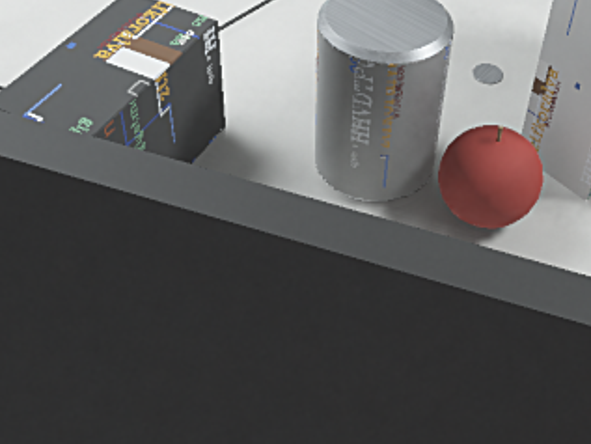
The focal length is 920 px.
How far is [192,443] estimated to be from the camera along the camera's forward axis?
0.428 meters

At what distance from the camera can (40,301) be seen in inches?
15.24

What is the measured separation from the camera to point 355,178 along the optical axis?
0.531 metres

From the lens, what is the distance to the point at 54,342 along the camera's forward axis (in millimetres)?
407

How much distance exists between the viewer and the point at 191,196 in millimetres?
313

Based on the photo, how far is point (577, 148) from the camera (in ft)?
1.743

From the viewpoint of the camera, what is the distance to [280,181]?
0.559m

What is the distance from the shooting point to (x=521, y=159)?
1.629ft

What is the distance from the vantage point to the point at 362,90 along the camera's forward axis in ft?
1.586
